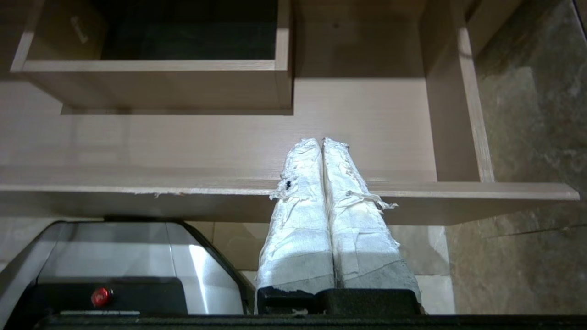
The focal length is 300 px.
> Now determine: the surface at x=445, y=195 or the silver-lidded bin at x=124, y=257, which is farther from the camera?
silver-lidded bin at x=124, y=257
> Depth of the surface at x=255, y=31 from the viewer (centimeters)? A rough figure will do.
63
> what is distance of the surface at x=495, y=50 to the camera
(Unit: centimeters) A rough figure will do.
52
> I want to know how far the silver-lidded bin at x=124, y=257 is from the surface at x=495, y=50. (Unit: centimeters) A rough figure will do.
73
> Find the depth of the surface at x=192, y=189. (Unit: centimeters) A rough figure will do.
28
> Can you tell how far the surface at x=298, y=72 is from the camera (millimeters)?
552
